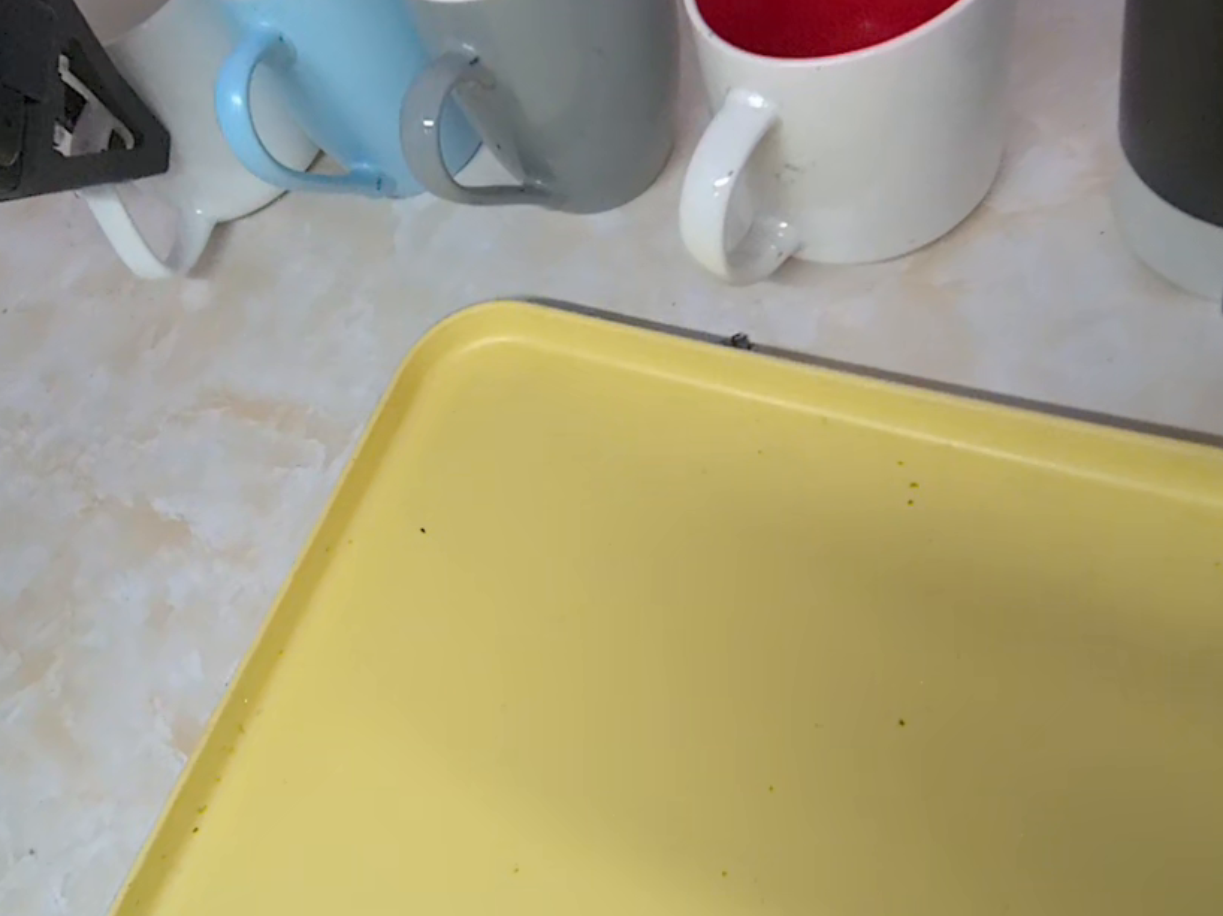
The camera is 26.5 centimeters above the table.
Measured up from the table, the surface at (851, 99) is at 7.0 centimeters.
